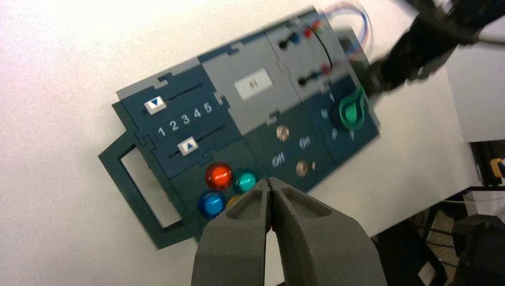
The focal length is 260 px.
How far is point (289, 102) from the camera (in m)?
0.345
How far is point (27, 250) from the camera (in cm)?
29.3
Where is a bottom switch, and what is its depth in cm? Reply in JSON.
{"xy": [301, 168], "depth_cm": 34.2}
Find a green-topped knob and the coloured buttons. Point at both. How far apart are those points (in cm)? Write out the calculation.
Green-topped knob: pixel (351, 112), depth: about 36.2 cm
Coloured buttons: pixel (218, 176), depth: about 29.1 cm
Offset across the image: about 19.5 cm
Depth offset = 36.2 - 29.1 = 7.1 cm
Straight-line distance = sqrt(offset across the image^2 + depth offset^2) = sqrt(19.5^2 + 7.1^2) = 20.8 cm
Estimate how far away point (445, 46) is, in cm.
30.3
